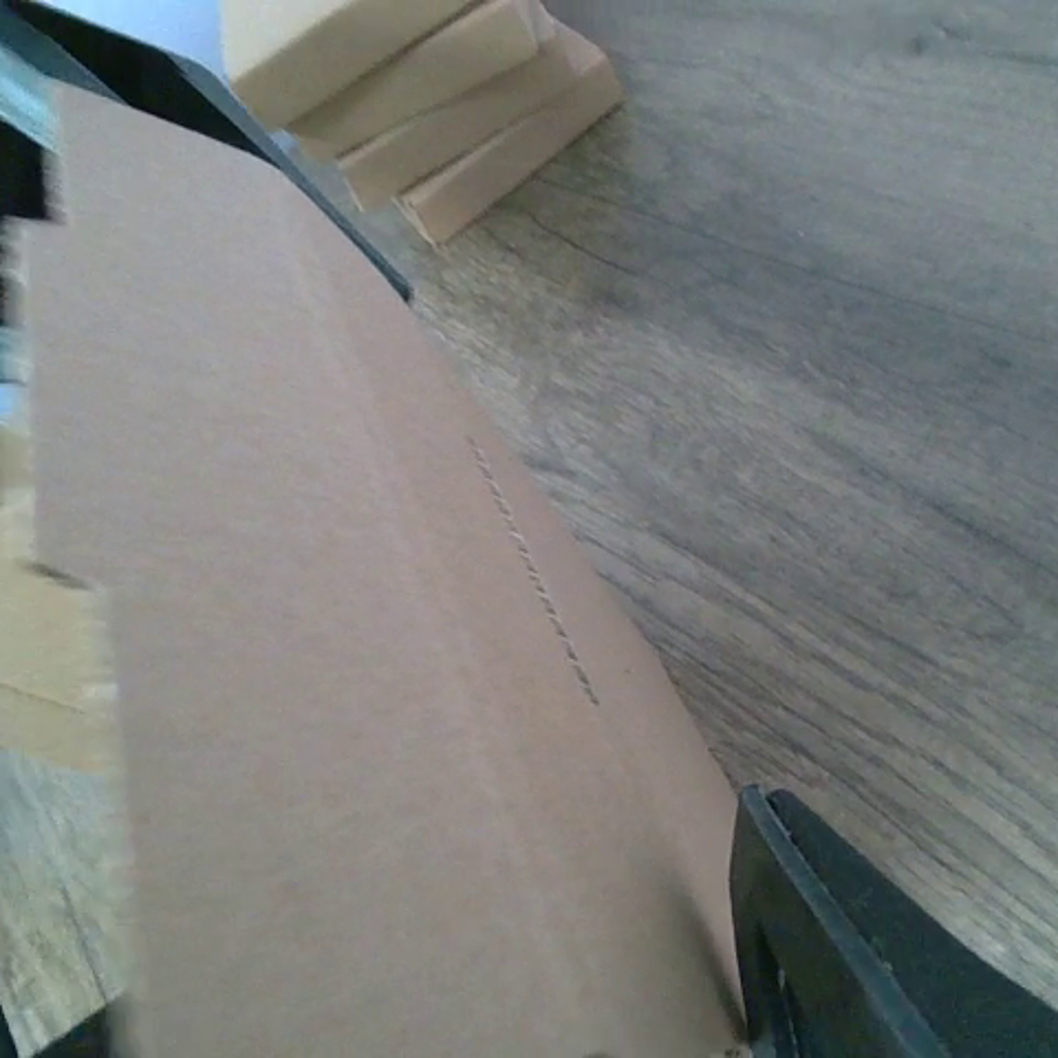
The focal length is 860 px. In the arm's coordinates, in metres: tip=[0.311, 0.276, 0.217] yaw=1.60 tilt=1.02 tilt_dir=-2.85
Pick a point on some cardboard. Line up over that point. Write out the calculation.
Cardboard: pixel (499, 34)
Where the gripper would land: (574, 839)
Gap right in the image ≈ -0.083 m
Gap up in the image ≈ 0.389 m
Image right, in the arm's axes = (cos(yaw), sin(yaw)) = (cos(1.60), sin(1.60)) = (-0.029, 1.000)
Image up, in the arm's axes = (-sin(yaw), cos(yaw)) = (-1.000, -0.029)
Move = gap right · image right + gap up · image up = -0.083 · (-0.029, 1.000) + 0.389 · (-1.000, -0.029) = (-0.387, -0.094) m
Target = tip + move = (0.311, 0.276) + (-0.387, -0.094) = (-0.076, 0.182) m
Length of the move = √((-0.387)² + (-0.094)²) = 0.398 m
Lined up before the move (within 0.02 m)? 0.398 ≥ 0.02, so no
